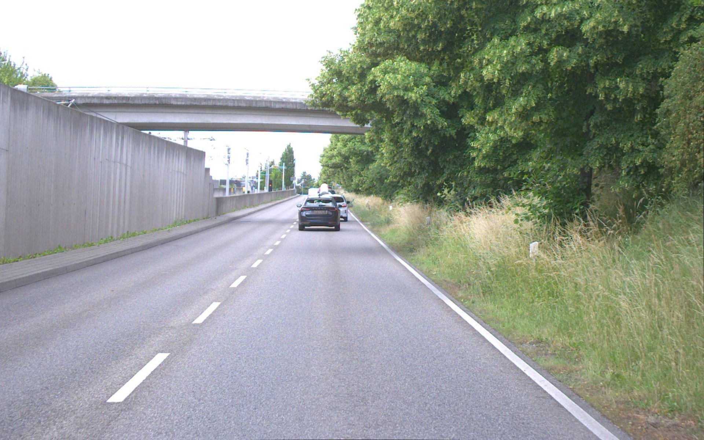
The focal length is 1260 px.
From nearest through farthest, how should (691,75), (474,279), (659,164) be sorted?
(691,75) < (659,164) < (474,279)

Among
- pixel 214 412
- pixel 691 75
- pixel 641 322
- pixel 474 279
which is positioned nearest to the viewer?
pixel 214 412

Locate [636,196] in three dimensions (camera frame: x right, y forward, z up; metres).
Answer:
(5.14, 22.52, 0.34)

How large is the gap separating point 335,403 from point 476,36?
42.9 ft

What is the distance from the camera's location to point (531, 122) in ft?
66.2

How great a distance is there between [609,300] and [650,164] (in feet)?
16.3

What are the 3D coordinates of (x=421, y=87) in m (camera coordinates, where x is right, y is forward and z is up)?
(1.83, 31.93, 3.22)

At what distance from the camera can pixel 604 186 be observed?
834 inches

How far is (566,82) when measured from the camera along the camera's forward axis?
902 inches

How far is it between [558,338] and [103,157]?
20318 millimetres

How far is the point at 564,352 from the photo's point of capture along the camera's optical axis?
41.9 ft

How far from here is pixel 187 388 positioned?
10.3 m

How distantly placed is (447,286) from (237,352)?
33.2 ft

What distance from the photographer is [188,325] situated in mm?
15147

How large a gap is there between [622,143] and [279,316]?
22.3 feet

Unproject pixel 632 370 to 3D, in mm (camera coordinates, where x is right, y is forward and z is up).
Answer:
(2537, 11255, -1381)

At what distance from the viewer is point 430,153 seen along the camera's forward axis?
34207mm

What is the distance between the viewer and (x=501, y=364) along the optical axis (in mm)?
11951

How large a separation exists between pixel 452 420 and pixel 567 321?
19.3 feet

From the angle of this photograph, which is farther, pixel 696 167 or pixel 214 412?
pixel 696 167

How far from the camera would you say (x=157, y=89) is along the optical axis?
65606 millimetres

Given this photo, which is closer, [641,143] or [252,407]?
[252,407]

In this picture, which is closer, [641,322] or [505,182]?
[641,322]
